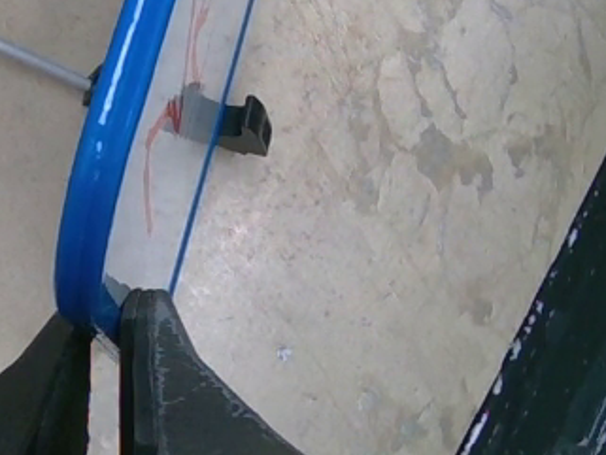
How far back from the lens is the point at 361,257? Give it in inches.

14.3 inches.

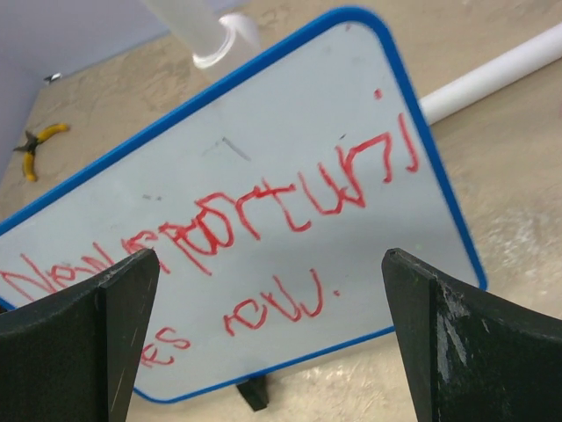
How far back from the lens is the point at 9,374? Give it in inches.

2.6 inches.

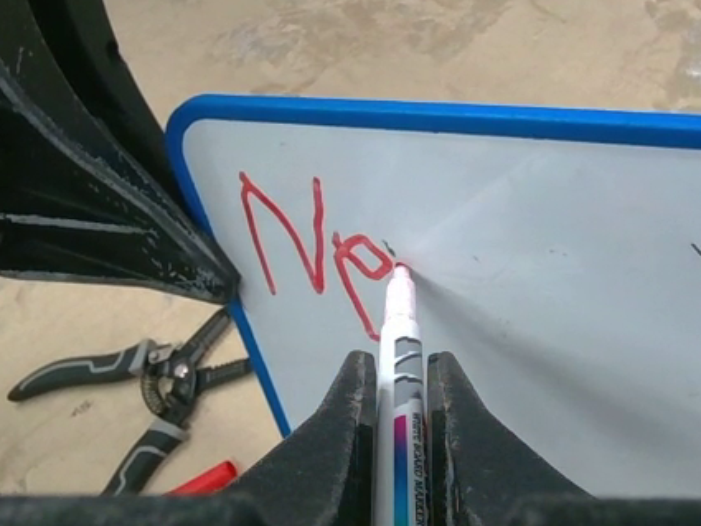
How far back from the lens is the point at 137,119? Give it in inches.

8.9 inches.

